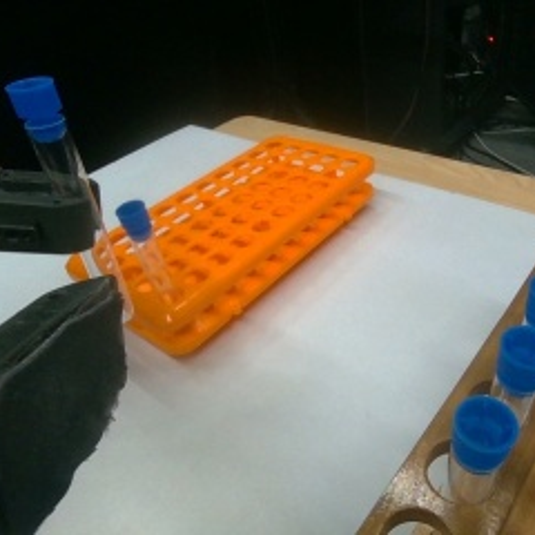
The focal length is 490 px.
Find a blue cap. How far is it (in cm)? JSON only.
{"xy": [484, 429], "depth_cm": 13.1}
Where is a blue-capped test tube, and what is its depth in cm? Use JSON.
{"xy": [32, 92], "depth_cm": 17.1}
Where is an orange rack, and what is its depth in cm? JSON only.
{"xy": [241, 224], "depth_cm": 38.1}
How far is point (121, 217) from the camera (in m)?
0.259
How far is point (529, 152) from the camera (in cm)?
178.3
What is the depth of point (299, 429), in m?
0.276
